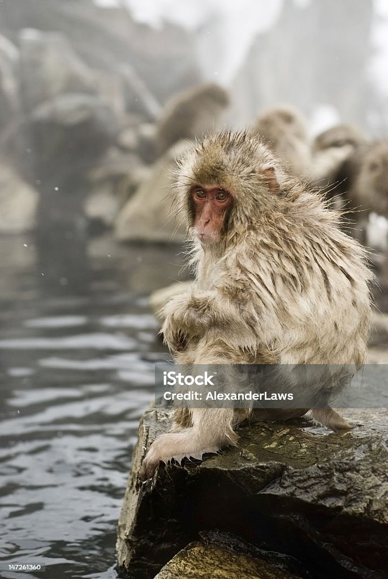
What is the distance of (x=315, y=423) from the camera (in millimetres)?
2857

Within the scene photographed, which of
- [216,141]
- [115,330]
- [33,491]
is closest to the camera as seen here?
[216,141]

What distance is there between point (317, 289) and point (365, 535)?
2.84ft

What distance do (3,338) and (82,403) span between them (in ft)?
6.61

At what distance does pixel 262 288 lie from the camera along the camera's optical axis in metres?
2.52

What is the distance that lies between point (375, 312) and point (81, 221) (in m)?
12.0

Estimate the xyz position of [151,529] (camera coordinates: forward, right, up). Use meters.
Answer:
(2.81, -0.17, -0.97)

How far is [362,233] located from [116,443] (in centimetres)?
483

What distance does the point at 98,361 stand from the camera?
610 centimetres

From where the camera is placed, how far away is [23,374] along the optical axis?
5715 mm

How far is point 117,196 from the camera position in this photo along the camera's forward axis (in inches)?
692

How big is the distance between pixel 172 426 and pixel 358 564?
0.92 meters

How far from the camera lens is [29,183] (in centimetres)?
1734

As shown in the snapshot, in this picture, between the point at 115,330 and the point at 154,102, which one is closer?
the point at 115,330

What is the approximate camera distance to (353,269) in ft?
8.85

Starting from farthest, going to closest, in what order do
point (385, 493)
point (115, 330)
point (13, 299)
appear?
point (13, 299)
point (115, 330)
point (385, 493)

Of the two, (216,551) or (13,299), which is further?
(13,299)

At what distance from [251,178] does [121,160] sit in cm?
1701

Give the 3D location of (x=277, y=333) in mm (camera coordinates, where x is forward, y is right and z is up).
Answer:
(2535, 305, -159)

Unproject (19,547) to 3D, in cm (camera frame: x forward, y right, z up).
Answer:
(321, -80, -119)

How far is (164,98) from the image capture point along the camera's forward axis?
2452 centimetres

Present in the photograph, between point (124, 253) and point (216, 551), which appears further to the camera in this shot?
point (124, 253)

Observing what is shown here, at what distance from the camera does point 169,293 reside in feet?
21.6
